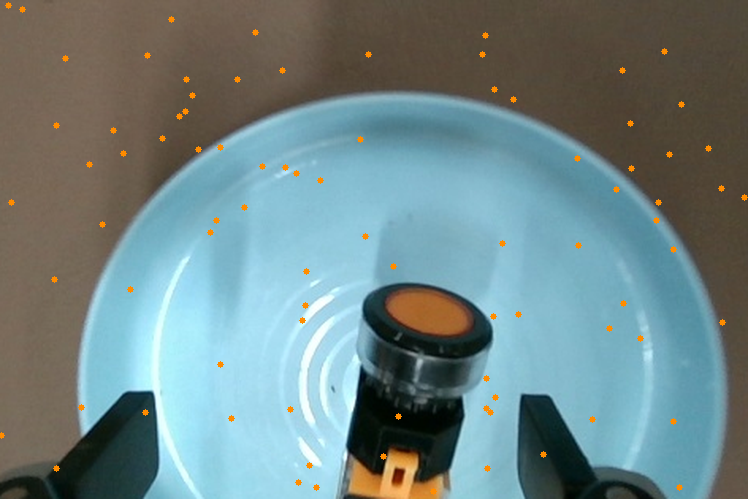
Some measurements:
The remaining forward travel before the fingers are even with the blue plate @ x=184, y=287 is 2.3 cm.
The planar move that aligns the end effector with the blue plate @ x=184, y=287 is 4.8 cm left and 3.3 cm up.
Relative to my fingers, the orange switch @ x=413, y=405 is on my right.
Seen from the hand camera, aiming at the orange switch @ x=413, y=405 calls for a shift up.
